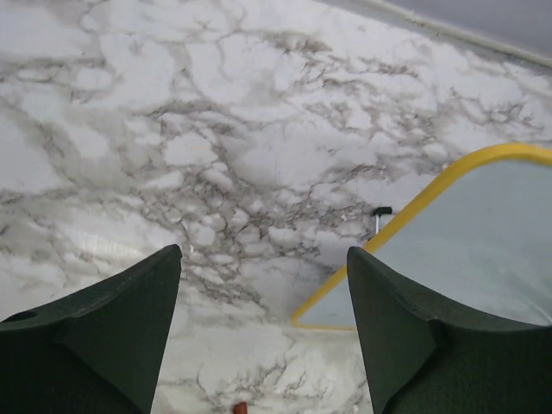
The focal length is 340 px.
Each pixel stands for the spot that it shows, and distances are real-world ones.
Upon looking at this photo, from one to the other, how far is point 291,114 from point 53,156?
0.269 meters

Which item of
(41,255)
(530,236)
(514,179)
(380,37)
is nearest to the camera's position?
(514,179)

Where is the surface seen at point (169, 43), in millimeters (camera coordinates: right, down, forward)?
(-129, -198, 397)

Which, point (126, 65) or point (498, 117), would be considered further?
point (498, 117)

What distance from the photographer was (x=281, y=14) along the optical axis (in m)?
0.452

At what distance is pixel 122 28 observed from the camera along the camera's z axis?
1.256 ft

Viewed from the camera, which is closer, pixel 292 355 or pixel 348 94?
pixel 292 355

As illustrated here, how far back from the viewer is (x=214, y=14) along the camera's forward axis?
0.422 m

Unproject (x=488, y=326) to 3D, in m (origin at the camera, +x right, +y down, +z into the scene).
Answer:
(0.040, 0.022, 0.064)

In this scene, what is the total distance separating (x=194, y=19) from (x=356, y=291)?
1.345ft

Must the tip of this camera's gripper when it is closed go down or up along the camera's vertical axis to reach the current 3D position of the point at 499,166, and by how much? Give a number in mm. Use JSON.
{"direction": "up", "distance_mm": 40}

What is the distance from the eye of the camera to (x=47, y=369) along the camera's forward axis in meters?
0.063

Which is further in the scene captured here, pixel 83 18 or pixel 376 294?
pixel 83 18

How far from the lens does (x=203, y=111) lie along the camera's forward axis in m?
0.394

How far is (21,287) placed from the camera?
311mm

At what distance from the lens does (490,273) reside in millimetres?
264

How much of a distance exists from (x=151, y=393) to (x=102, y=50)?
1.260 feet

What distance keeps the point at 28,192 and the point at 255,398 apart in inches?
12.23

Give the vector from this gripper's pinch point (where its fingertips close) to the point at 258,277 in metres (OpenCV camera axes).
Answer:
(-0.016, 0.055, 0.230)

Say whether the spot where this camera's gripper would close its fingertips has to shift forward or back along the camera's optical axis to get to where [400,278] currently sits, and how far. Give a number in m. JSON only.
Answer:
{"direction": "back", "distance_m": 0.045}

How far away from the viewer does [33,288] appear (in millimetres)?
314

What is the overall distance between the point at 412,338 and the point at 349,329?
1.106 ft

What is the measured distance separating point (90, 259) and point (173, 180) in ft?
0.376

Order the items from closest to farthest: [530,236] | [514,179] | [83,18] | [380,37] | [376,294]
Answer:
[376,294] < [514,179] < [530,236] < [83,18] < [380,37]

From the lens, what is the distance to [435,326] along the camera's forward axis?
6.7cm

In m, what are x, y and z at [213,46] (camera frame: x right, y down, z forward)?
(-0.080, -0.203, 0.413)

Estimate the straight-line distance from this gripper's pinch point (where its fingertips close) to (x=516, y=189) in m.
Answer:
0.135
